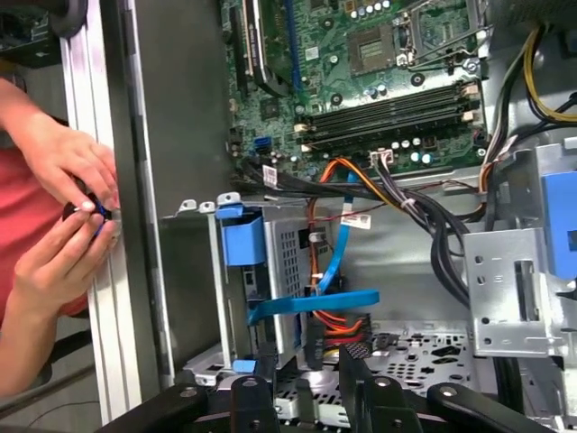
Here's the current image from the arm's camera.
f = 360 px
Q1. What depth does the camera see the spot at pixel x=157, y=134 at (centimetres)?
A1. 26.2

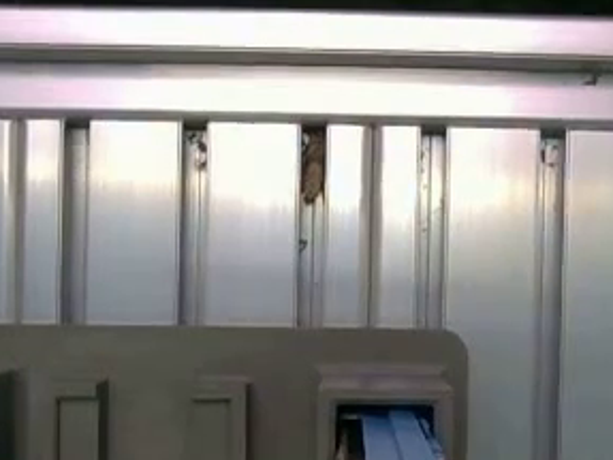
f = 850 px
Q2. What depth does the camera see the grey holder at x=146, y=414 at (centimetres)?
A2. 27.5

